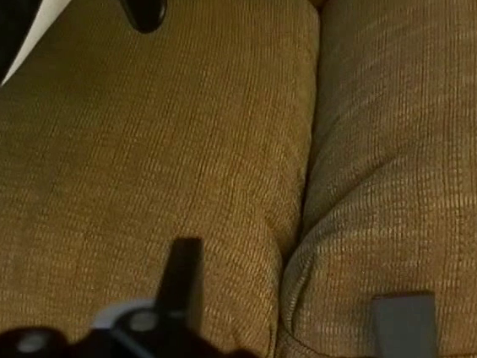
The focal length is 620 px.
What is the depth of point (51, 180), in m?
0.532
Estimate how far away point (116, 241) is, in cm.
51.3
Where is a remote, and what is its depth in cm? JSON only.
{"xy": [408, 336], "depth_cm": 48.1}
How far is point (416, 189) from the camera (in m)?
0.510
